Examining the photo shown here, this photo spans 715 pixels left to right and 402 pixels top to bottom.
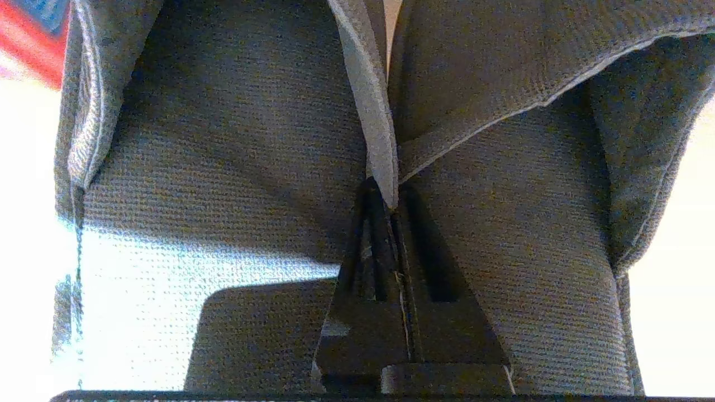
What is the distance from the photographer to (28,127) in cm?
18.1

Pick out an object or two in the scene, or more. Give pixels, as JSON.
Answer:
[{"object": "slippers", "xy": [235, 140]}]
